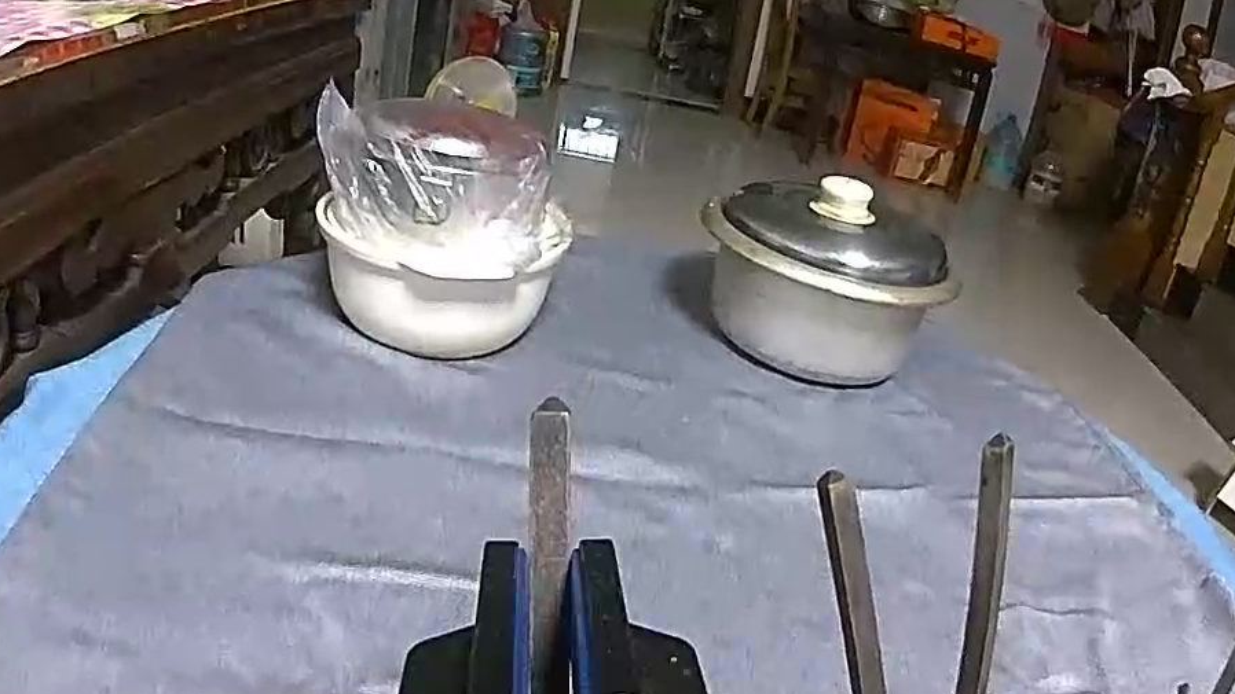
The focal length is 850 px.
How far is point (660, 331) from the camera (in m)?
0.67
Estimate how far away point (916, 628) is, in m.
0.40
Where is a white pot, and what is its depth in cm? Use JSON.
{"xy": [424, 314], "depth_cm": 54.8}
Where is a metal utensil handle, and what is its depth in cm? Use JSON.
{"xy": [997, 511], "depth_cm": 14.0}
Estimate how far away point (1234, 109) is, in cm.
225.8
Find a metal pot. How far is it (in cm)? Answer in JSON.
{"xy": [821, 282], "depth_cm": 57.2}
